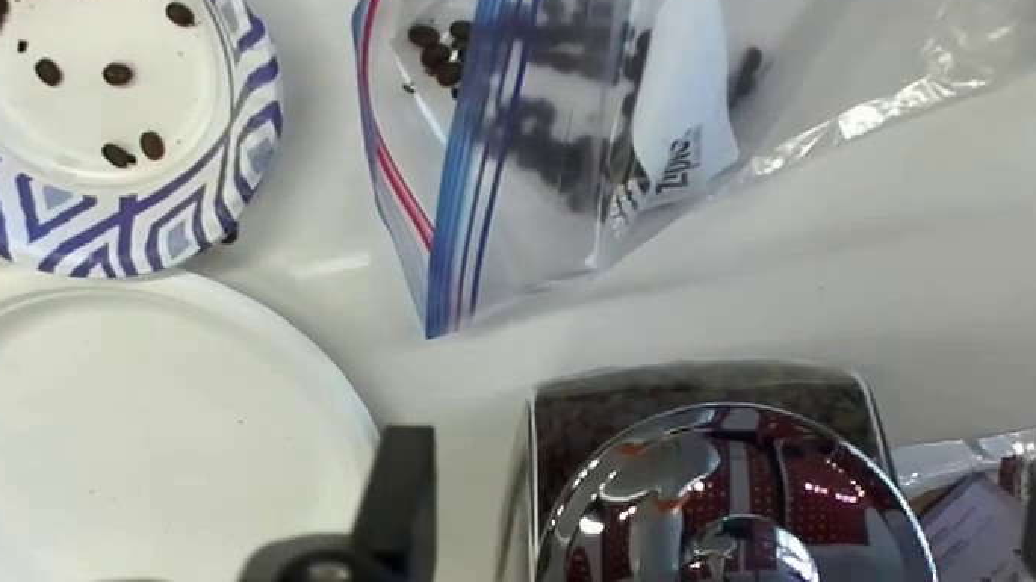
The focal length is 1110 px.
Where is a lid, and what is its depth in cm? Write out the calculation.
Pixel: (737, 573)
Endpoints: (540, 550), (933, 569)
Size in the image = √((933 - 540)² + (569 - 550)²) = 393 px
True size ≈ 12.6 cm
Depth = focal length × true size / size in the image = 1110 × 12.6 / 393 = 35.6 cm
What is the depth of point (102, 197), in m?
0.437
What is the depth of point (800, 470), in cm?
36.4
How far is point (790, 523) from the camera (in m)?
0.357
